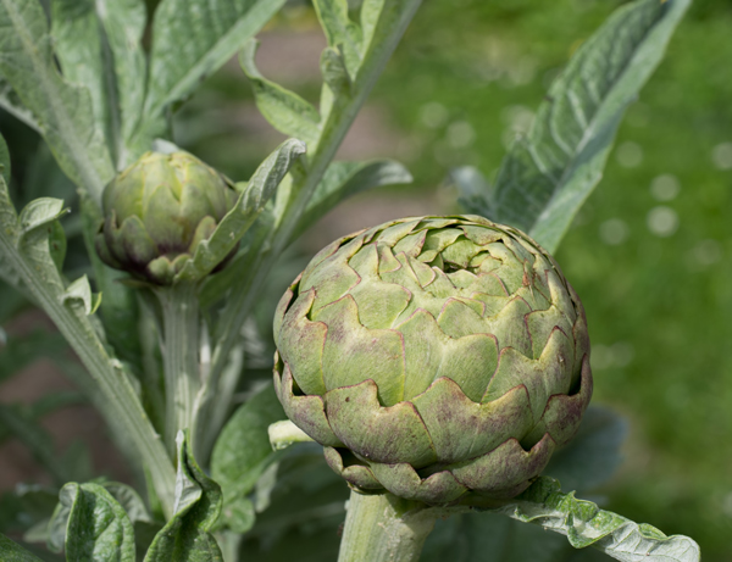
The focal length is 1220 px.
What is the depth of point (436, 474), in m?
0.39
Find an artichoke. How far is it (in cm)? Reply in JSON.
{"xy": [433, 357], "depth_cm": 38.4}
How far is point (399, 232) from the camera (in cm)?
41.7
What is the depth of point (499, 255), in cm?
40.9
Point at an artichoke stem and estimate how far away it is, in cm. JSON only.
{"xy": [179, 357], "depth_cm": 46.8}
